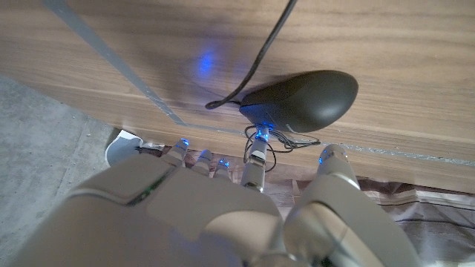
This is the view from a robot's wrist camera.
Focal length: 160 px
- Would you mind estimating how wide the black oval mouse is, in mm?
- 48 millimeters
